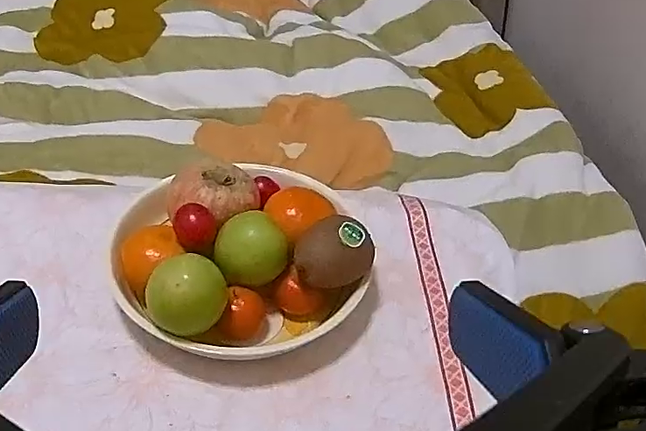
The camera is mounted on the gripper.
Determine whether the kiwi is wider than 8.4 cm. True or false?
false
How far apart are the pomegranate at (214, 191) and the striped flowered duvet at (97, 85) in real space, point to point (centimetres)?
61.5 cm
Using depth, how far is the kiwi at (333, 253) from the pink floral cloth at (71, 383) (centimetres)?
19.8 cm
